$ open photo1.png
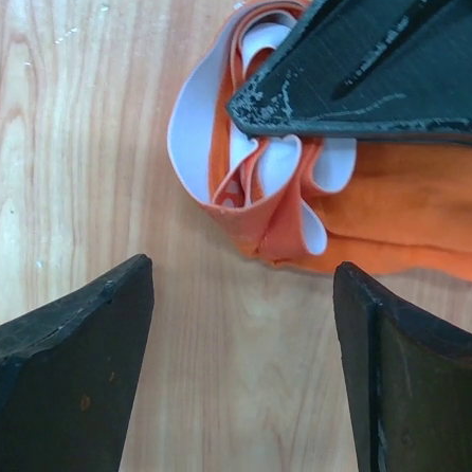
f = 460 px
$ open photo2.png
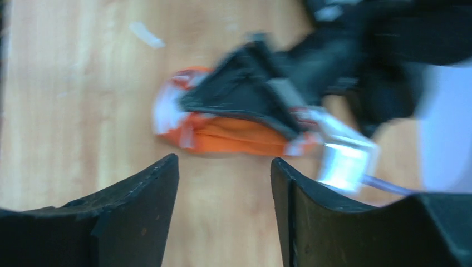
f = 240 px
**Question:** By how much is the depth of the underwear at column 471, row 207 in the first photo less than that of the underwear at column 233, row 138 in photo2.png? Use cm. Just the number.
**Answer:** 11.5

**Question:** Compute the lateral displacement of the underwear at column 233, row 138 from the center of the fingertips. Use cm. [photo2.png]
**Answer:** right 0.6

